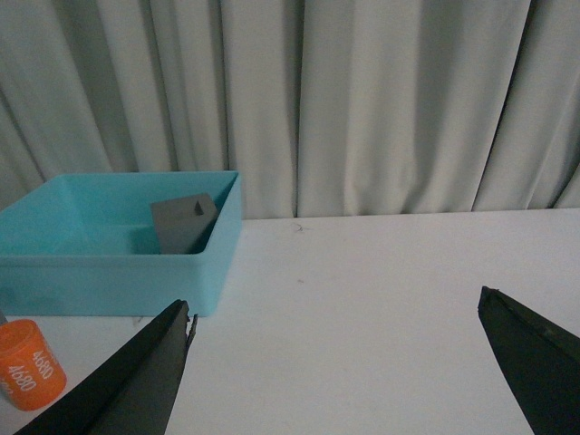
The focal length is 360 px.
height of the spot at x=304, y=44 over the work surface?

It's 29.0cm up.

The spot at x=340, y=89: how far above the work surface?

Its height is 22.9cm.

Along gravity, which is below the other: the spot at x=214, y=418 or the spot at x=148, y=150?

It's the spot at x=214, y=418.

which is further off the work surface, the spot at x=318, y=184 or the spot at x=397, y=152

It's the spot at x=397, y=152.

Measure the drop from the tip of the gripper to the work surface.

The drop is 26.8cm.

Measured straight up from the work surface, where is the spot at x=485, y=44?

Its height is 28.5cm.

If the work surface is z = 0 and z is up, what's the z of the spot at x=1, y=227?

It's 8.7cm up.

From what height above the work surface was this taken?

The camera is at 33.9cm.

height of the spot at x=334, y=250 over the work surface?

Its height is 0.0cm.

